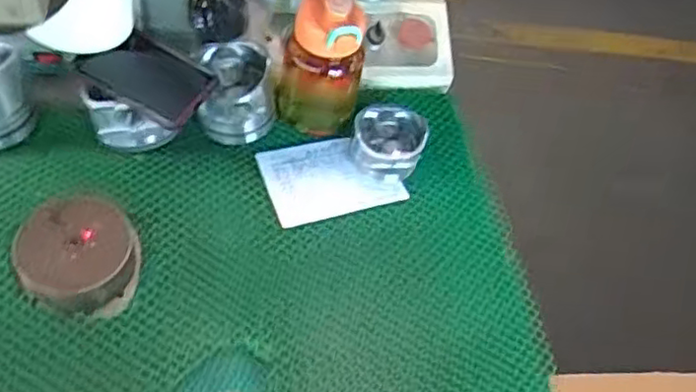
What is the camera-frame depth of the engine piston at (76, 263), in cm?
60.3
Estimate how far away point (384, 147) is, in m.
0.709
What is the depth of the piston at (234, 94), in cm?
73.5
